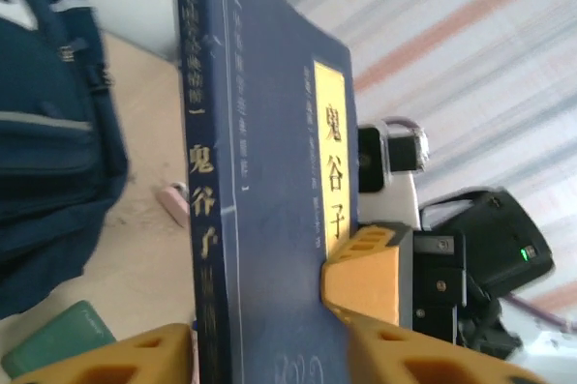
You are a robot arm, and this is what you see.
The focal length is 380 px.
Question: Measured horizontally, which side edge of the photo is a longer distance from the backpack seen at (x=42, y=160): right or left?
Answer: Right

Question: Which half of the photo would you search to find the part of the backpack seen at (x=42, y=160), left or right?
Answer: Left

